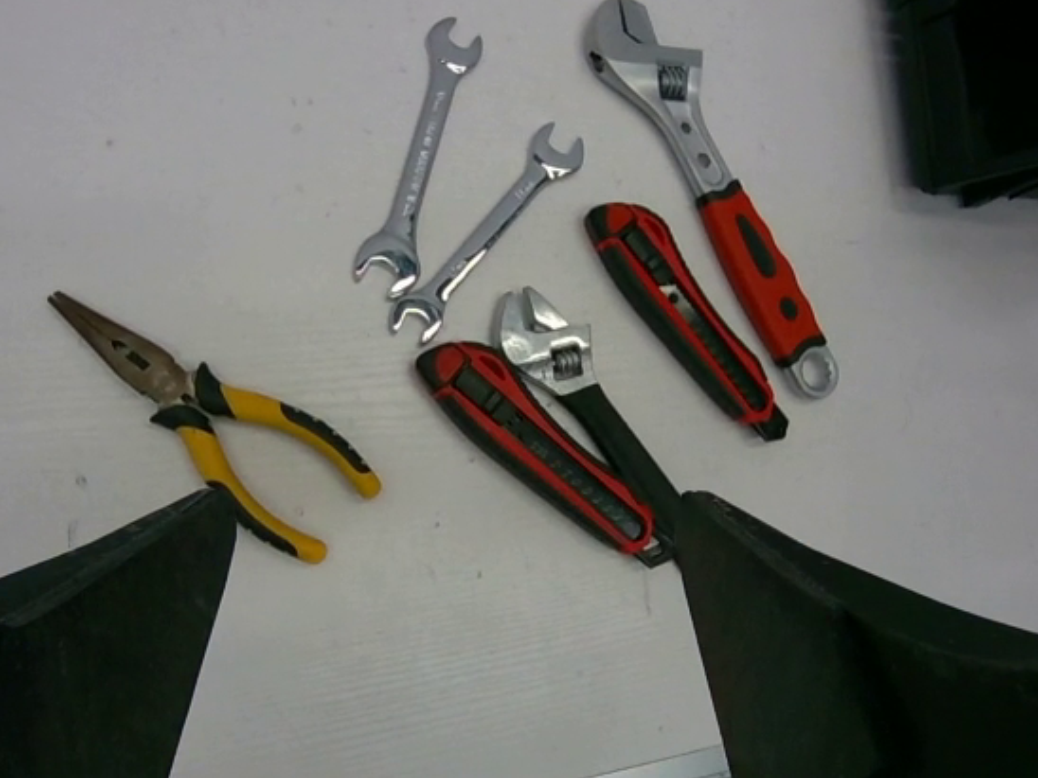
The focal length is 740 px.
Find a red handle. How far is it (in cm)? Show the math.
Position in the image: (756, 267)
Endpoints: (719, 192), (801, 354)
Apparent size = sqrt((801 - 719)^2 + (354 - 192)^2) = 182 px
Real size: about 10.1 cm
Distance from the camera = focal length * real size / apparent size = 740 * 10.1 / 182 = 41.1 cm
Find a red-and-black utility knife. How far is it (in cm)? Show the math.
Position in the image: (635, 245)
Endpoints: (607, 204), (766, 439)
Apparent size = sqrt((766 - 607)^2 + (439 - 204)^2) = 284 px
Real size: about 15.3 cm
Distance from the camera = focal length * real size / apparent size = 740 * 15.3 / 284 = 39.9 cm
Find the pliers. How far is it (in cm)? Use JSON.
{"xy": [188, 396], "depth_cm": 31.9}
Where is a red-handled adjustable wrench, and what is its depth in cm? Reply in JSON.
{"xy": [656, 74], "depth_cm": 40.8}
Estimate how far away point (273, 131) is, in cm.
35.5
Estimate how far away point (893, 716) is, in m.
0.072
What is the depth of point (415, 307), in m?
0.363
